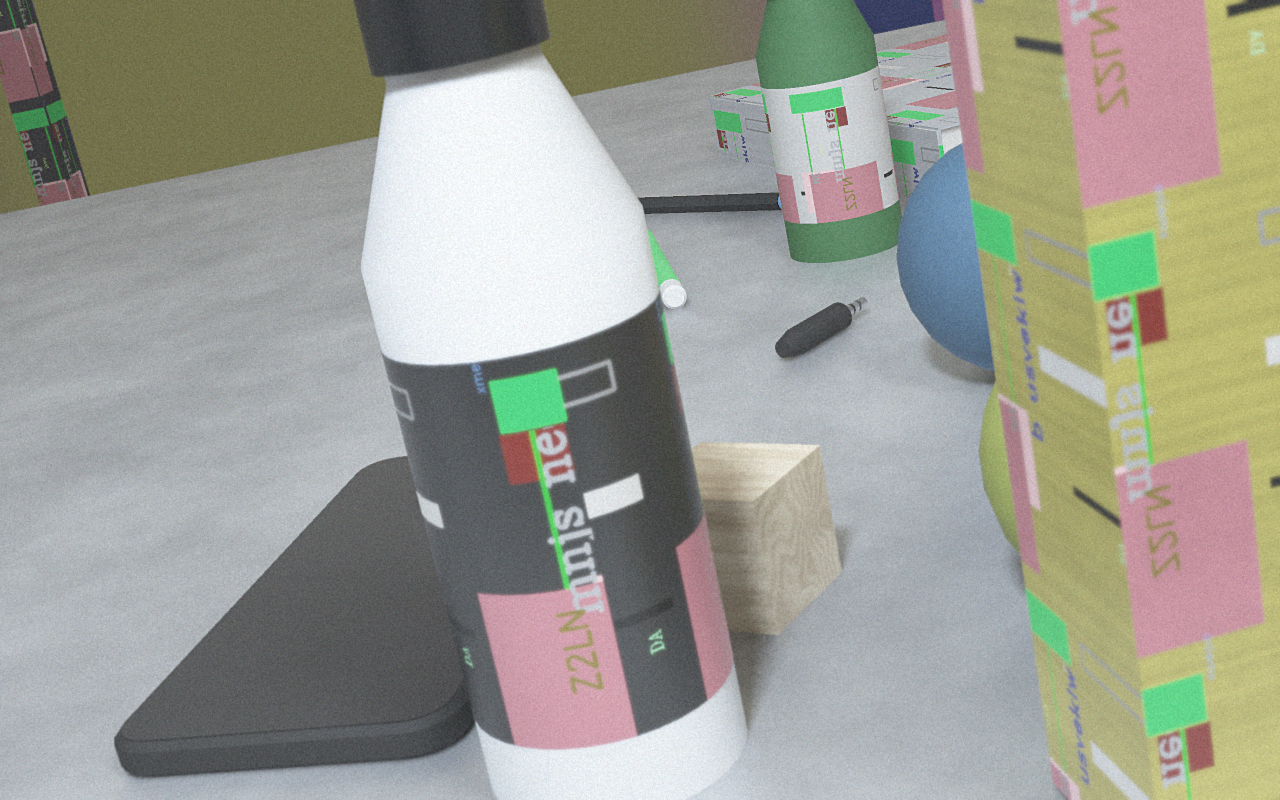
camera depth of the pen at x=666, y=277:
62.7 centimetres
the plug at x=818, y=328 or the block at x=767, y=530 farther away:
the plug
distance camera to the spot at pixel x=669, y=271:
63.6 centimetres
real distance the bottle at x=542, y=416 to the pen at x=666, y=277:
35.2 centimetres
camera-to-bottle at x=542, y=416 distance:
28.0 centimetres
